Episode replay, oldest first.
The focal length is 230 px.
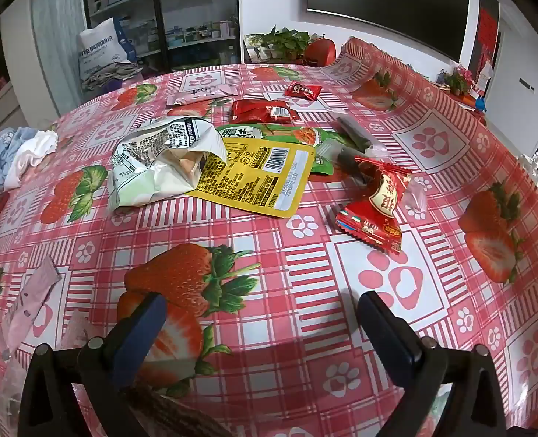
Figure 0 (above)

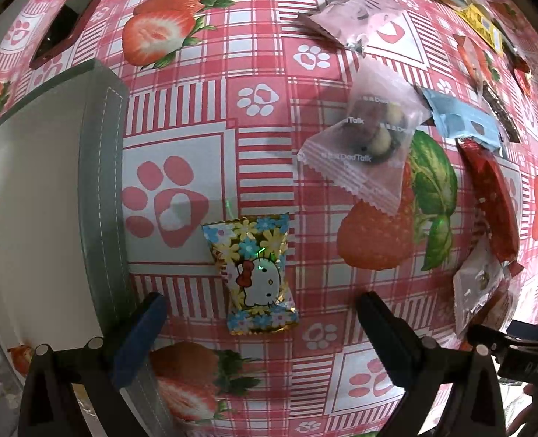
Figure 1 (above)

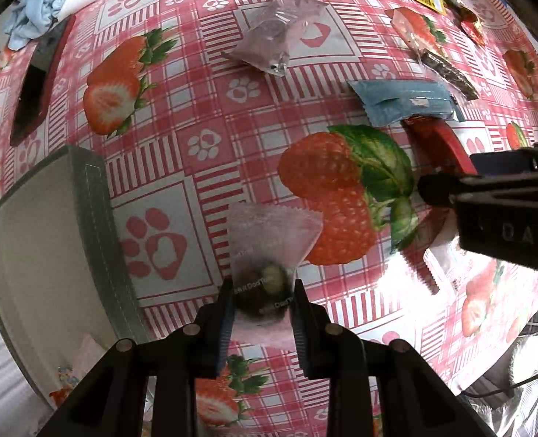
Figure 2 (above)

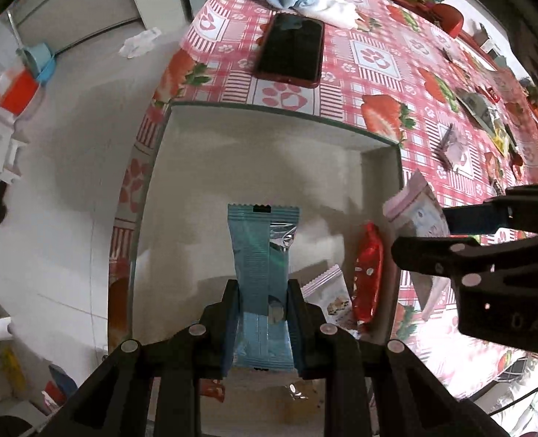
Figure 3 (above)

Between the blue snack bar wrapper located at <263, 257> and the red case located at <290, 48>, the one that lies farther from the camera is the red case.
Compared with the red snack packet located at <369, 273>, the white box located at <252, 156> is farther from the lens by 2.9 cm.
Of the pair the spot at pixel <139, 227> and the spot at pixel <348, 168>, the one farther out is the spot at pixel <348, 168>.
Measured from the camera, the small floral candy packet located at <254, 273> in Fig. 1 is 10.3 cm away.
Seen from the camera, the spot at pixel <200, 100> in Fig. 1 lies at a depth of 9.9 cm.
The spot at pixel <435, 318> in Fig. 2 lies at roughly 13.2 cm from the camera.
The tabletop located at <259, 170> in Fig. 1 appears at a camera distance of 10.3 cm.
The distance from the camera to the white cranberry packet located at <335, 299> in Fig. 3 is 16.9 cm.
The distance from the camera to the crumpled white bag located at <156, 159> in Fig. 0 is 12.4 cm.
